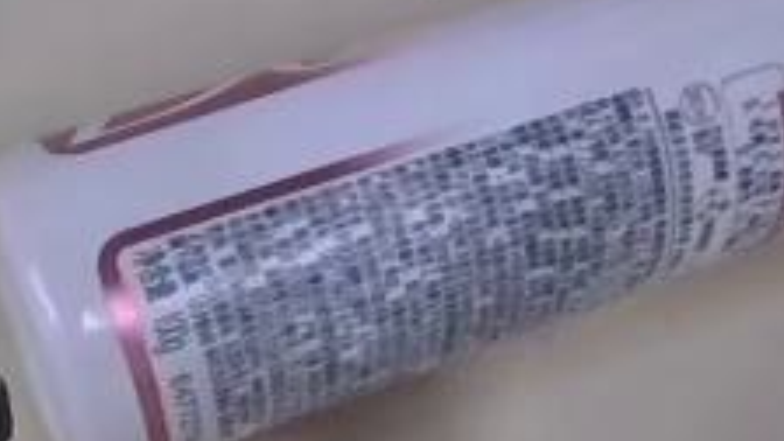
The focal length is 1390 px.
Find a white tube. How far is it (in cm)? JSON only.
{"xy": [243, 253], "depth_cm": 15.8}
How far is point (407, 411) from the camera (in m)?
0.18
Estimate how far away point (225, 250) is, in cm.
15.8
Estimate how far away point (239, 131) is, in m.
0.17
